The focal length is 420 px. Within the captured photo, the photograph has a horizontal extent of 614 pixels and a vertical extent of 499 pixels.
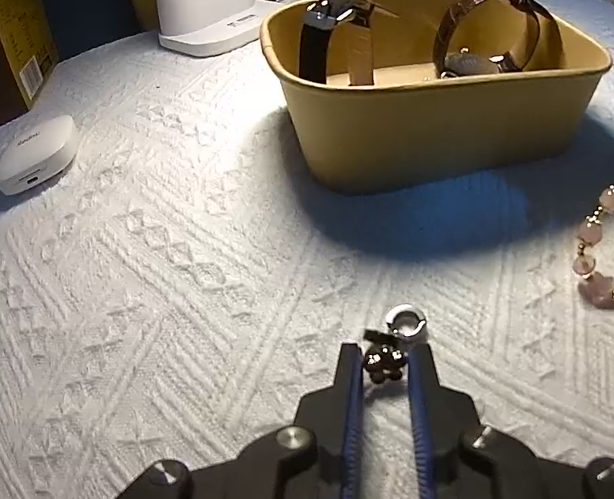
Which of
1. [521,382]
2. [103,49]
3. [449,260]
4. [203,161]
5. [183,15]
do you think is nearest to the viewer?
[521,382]

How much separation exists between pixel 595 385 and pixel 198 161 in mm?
201

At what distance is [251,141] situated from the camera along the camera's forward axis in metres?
0.212

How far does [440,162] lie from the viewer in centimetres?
16.6

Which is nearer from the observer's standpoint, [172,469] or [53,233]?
[172,469]

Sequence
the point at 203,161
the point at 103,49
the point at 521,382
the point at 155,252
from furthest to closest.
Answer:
the point at 103,49 → the point at 203,161 → the point at 155,252 → the point at 521,382

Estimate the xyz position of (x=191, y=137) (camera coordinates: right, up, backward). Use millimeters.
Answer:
(-66, 61, -221)

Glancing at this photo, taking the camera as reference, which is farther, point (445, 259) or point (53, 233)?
point (53, 233)

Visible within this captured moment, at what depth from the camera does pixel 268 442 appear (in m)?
0.079

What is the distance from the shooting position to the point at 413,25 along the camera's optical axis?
8.70 inches

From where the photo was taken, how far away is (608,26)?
300mm

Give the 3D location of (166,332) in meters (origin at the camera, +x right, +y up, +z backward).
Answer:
(-0.052, -0.030, -0.145)

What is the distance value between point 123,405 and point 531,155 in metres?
0.203

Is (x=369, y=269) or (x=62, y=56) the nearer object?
(x=369, y=269)

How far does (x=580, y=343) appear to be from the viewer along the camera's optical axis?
0.395 feet

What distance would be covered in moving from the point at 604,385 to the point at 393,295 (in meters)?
0.083

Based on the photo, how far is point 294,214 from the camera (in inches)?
6.90

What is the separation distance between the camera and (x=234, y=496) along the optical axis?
2.53 inches

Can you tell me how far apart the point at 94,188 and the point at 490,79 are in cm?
19.7

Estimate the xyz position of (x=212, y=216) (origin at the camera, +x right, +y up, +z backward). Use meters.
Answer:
(-0.042, 0.014, -0.180)

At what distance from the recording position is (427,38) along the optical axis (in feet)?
0.745

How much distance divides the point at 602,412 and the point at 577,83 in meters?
0.134

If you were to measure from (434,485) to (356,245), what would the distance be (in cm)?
10.4
